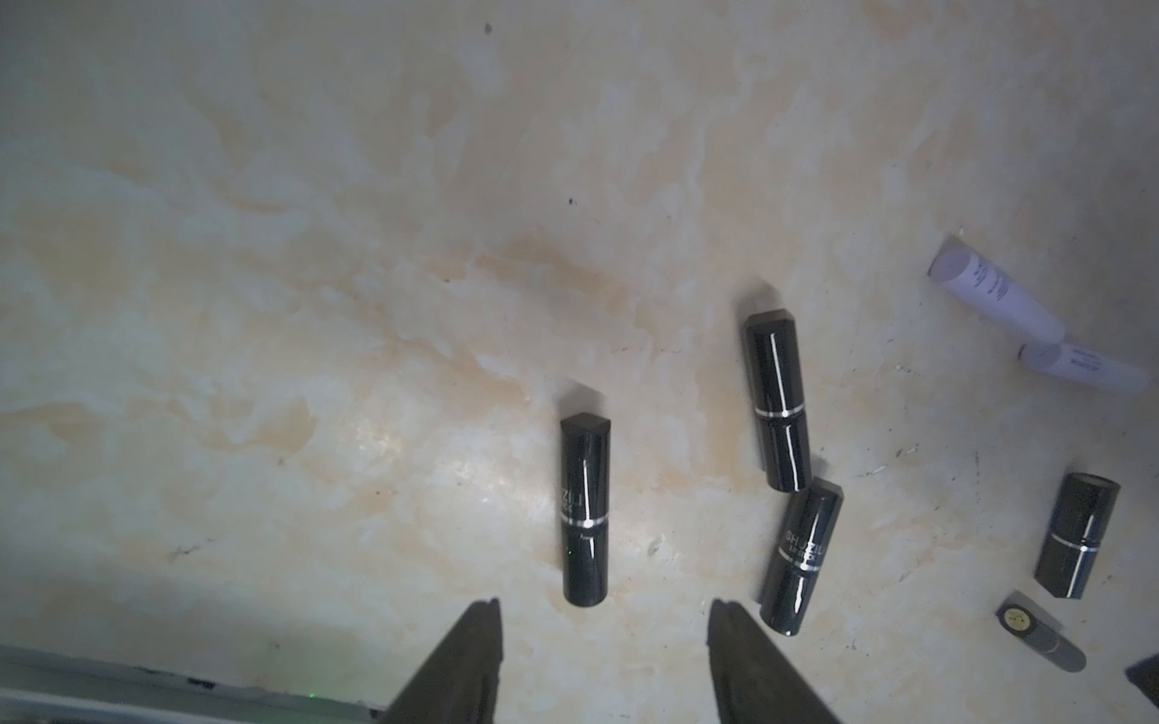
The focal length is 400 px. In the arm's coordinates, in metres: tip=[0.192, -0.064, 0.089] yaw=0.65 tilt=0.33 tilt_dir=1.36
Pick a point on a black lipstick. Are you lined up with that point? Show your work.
Black lipstick: pixel (585, 428)
Going straight down, the gripper lands at: (546, 464)
Gap right in the picture ≈ 0.013 m
Gap up in the picture ≈ 0.019 m
Picture right, in the arm's axes = (cos(yaw), sin(yaw)) = (cos(0.65), sin(0.65)) = (0.796, 0.605)
Picture up, in the arm's axes = (-sin(yaw), cos(yaw)) = (-0.605, 0.796)
Move = gap right × picture right + gap up × picture up = 0.013 × (0.796, 0.605) + 0.019 × (-0.605, 0.796) = (-0.001, 0.023) m
Goal = tip + move = (0.192, -0.064) + (-0.001, 0.023) = (0.191, -0.041) m
Length of the move = √((-0.001)² + 0.023²) = 0.023 m
Lined up (within 0.02 m)? 0.023 ≥ 0.02, so no
